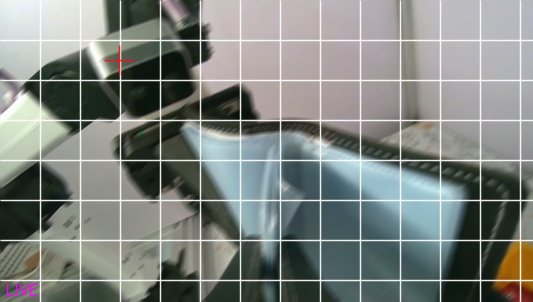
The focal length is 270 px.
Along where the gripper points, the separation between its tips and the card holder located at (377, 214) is 0.6 cm.
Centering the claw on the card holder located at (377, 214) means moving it 3.7 cm right and 1.1 cm up.
